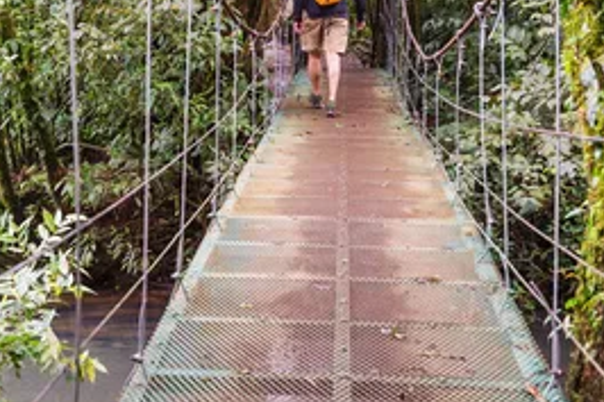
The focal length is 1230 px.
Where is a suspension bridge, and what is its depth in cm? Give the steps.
Location: (341, 330)
Opposite edges: (146, 353), (518, 316)
Size in pixels = sqrt((518 - 146)^2 + (353 - 316)^2) = 374 px
Actual size ≈ 128.1 cm
Distance from the camera = focal length * actual size / size in pixels = 1230 * 128.1 / 374 = 421.3 cm
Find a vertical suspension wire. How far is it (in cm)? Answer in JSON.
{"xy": [148, 85], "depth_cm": 393.0}
